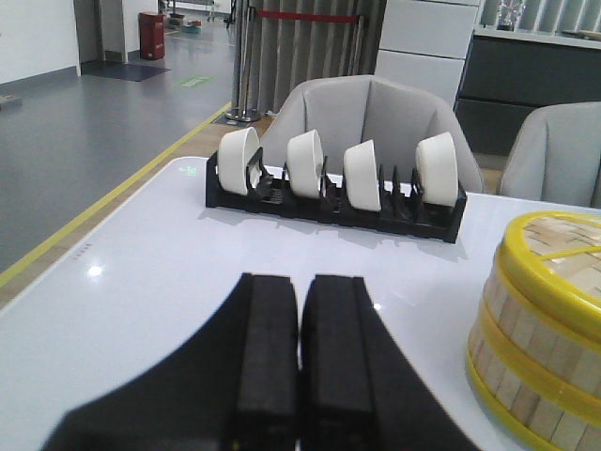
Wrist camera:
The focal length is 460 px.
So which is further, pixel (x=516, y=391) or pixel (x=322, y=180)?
pixel (x=322, y=180)
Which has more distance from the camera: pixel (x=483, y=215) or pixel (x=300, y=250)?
pixel (x=483, y=215)
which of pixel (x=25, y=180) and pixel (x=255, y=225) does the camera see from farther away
pixel (x=25, y=180)
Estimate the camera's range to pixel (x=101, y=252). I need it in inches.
about 23.7 in
